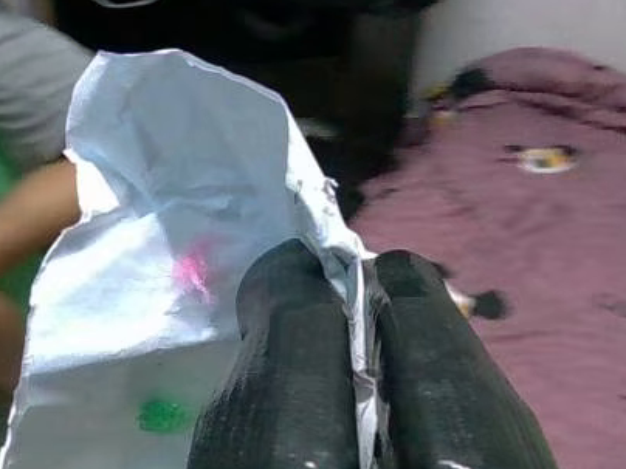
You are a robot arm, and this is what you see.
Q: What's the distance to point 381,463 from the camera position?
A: It's about 6.6 cm away.
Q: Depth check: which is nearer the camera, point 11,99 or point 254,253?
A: point 254,253
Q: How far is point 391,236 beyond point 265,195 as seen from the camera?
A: 74.2 cm behind.
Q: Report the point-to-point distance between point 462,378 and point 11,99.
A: I get 95.6 cm.
